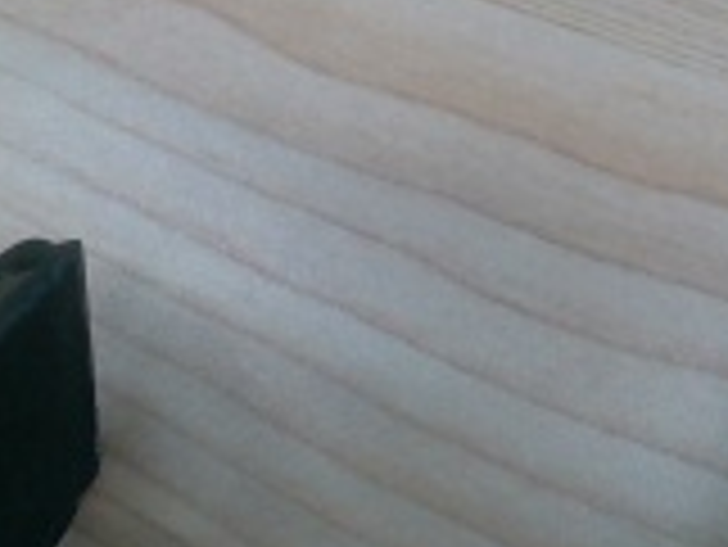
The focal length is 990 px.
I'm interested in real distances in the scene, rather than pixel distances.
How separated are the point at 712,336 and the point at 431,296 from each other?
3.2 centimetres

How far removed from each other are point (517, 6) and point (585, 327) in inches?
1.86

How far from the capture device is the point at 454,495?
10.2 centimetres

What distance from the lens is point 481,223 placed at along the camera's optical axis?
4.57 inches

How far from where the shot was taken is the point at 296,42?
0.13m

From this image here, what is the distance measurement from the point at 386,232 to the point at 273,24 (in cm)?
3.5

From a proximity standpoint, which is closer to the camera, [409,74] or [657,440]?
[657,440]

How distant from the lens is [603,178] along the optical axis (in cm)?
11.9

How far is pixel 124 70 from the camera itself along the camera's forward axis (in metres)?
0.13

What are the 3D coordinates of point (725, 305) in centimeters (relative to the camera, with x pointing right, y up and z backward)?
(4.1, -0.4, -11.1)

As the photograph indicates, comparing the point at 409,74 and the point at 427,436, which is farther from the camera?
the point at 409,74

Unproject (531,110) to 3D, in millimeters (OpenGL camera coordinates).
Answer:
(21, 21, -123)

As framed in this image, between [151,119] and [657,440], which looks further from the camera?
[151,119]

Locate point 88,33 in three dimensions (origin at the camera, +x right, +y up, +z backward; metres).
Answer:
(-0.037, 0.032, -0.131)

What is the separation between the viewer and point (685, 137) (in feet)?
0.40

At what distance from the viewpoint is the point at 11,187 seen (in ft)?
0.39

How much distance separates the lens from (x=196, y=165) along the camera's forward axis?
12.1 centimetres

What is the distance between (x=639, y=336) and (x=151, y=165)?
61 millimetres

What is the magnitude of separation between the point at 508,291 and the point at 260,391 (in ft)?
0.10

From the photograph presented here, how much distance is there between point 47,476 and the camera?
81mm
